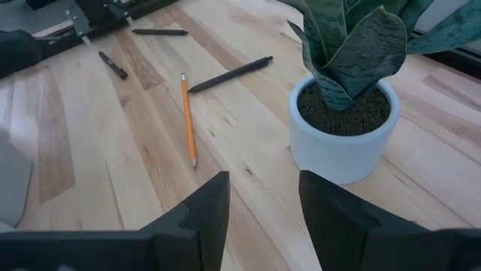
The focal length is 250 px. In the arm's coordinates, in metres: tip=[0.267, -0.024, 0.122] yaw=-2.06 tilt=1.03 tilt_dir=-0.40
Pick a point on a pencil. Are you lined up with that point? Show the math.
Pencil: pixel (191, 138)
Where the gripper would land if lowered straight down: (278, 254)
Gap right in the image ≈ -0.101 m
Gap up in the image ≈ 0.145 m
Image right, in the arm's axes = (cos(yaw), sin(yaw)) = (cos(-2.06), sin(-2.06)) = (-0.470, -0.883)
Image up, in the arm's axes = (-sin(yaw), cos(yaw)) = (0.883, -0.470)
Move = gap right × image right + gap up × image up = -0.101 × (-0.470, -0.883) + 0.145 × (0.883, -0.470) = (0.176, 0.021) m
New position = tip + move = (0.267, -0.024) + (0.176, 0.021) = (0.443, -0.003) m
Length of the move = √(0.176² + 0.021²) = 0.177 m
Lined up (within 0.02 m)? 0.177 ≥ 0.02, so no
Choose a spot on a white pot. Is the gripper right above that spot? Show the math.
White pot: pixel (341, 157)
Where the gripper would land if lowered straight down: (278, 254)
Gap right in the image ≈ 0.063 m
Gap up in the image ≈ 0.065 m
Image right, in the arm's axes = (cos(yaw), sin(yaw)) = (cos(-2.06), sin(-2.06)) = (-0.470, -0.883)
Image up, in the arm's axes = (-sin(yaw), cos(yaw)) = (0.883, -0.470)
Move = gap right × image right + gap up × image up = 0.063 × (-0.470, -0.883) + 0.065 × (0.883, -0.470) = (0.028, -0.086) m
New position = tip + move = (0.267, -0.024) + (0.028, -0.086) = (0.295, -0.110) m
Length of the move = √(0.028² + (-0.086)²) = 0.090 m
Lined up (within 0.02 m)? 0.090 ≥ 0.02, so no
